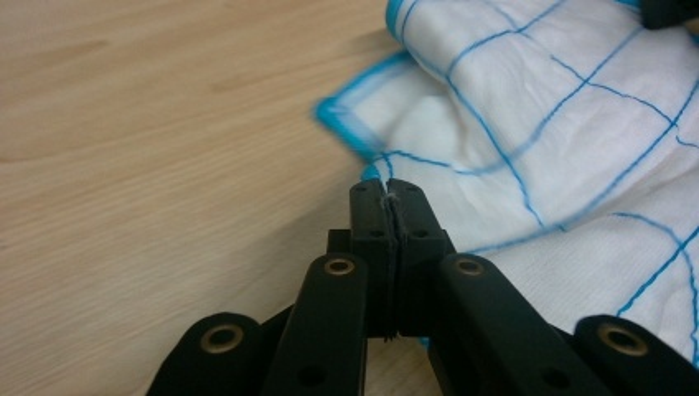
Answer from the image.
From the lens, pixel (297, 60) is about nineteen centimetres away.
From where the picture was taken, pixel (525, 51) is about twenty centimetres away.
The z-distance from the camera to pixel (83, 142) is fifteen centimetres.
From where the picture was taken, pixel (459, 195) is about fifteen centimetres away.
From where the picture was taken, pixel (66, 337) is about twelve centimetres away.
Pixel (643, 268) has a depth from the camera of fifteen centimetres.
